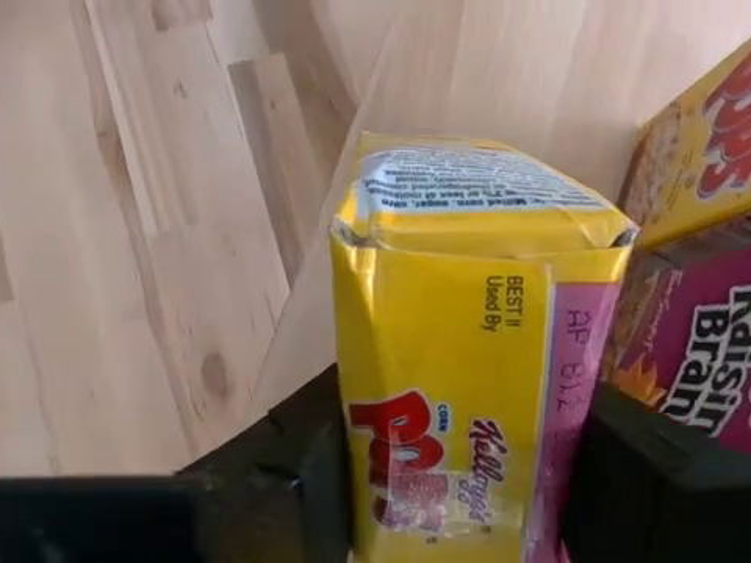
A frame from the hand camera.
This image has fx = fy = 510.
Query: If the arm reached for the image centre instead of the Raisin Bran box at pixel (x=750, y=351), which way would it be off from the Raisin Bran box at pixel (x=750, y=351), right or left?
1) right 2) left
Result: 2)
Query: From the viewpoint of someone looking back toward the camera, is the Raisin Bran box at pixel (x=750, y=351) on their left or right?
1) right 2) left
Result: 2)
